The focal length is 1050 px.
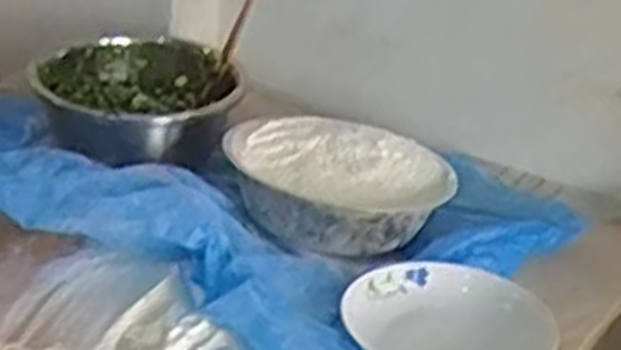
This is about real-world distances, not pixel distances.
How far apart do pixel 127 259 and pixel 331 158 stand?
0.809 ft

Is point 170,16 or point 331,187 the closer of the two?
point 331,187

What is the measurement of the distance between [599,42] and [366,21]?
0.285m

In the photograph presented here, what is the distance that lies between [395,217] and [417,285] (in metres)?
0.071

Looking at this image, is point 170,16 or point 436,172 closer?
point 436,172

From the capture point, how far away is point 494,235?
112.2cm

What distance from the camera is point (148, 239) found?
1016mm

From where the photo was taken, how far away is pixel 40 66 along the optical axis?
1233mm

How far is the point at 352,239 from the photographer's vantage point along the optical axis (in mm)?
1056

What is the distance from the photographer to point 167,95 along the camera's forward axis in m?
1.282

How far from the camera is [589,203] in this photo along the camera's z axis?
51.36 inches

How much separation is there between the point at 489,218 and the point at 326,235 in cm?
19.8

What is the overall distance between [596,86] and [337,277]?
42.8 centimetres

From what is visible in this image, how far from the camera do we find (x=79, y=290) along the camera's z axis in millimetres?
1024

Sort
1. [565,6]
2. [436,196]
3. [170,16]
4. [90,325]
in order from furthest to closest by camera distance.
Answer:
[170,16]
[565,6]
[436,196]
[90,325]

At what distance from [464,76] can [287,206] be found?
0.366 meters

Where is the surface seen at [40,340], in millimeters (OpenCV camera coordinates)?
(-244, 149, 953)

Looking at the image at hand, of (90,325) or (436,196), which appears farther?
(436,196)

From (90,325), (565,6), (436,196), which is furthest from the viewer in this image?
(565,6)

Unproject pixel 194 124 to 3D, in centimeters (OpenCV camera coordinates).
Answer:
(-13.2, -5.7, 119.5)

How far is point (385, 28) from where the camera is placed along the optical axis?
4.331 ft

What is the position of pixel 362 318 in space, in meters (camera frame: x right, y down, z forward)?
(0.049, 0.134, 0.996)

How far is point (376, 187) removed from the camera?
44.63 inches
